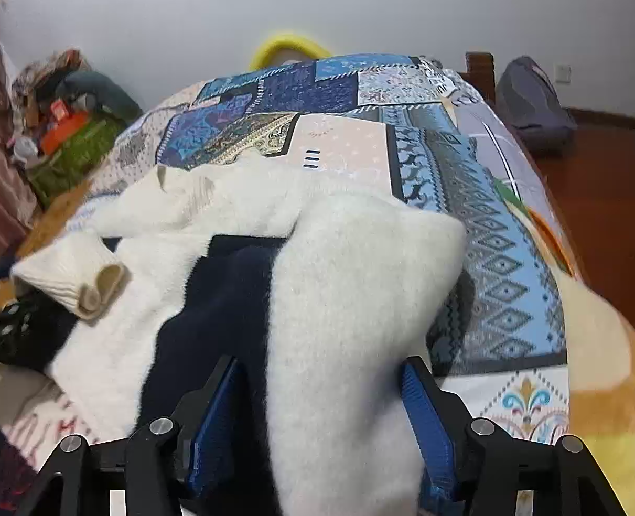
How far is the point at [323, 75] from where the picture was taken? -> roughly 54.7 cm
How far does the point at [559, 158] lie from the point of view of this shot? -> roughly 98.4 cm
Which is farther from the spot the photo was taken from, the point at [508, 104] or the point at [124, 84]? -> the point at [124, 84]
